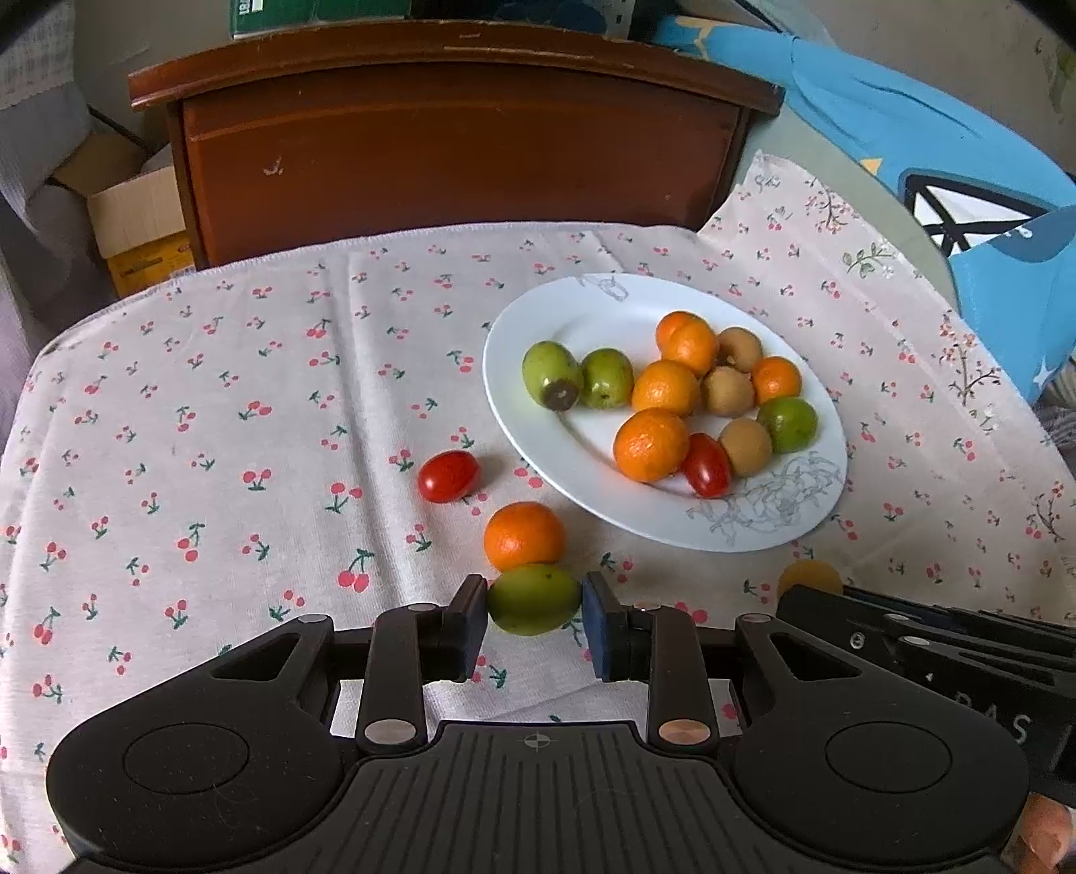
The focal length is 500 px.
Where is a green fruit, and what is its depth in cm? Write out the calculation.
Pixel: (533, 599)
Edge pixels: (533, 563), (533, 636)
Size in the image = 636 - 563 = 73 px
Physical size ≈ 2.3 cm
Depth = focal length * physical size / size in the image = 500 * 2.3 / 73 = 15.8 cm
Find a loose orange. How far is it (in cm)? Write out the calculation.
Pixel: (525, 536)
Edge pixels: (483, 541), (564, 528)
Size in the image = sqrt((564 - 483)^2 + (541 - 528)^2) = 82 px
Physical size ≈ 2.9 cm
Depth = focal length * physical size / size in the image = 500 * 2.9 / 82 = 17.7 cm
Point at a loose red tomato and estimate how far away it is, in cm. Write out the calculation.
Pixel: (449, 476)
Edge pixels: (417, 477), (480, 477)
Size in the image = 480 - 417 = 63 px
Physical size ≈ 2.5 cm
Depth = focal length * physical size / size in the image = 500 * 2.5 / 63 = 19.8 cm
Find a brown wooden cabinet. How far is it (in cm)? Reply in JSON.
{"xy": [458, 135], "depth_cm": 29.0}
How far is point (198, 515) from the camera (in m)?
0.18
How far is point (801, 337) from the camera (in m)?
0.34
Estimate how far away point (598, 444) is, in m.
0.23
